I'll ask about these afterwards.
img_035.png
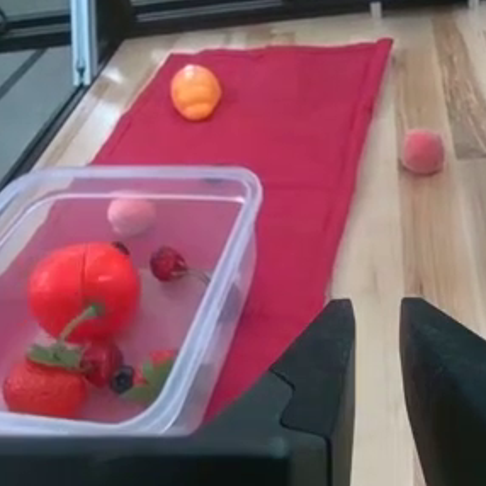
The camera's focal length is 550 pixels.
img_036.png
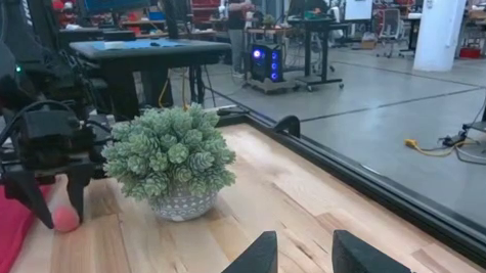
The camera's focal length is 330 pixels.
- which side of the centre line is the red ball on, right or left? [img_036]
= left
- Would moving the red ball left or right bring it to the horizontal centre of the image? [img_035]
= left
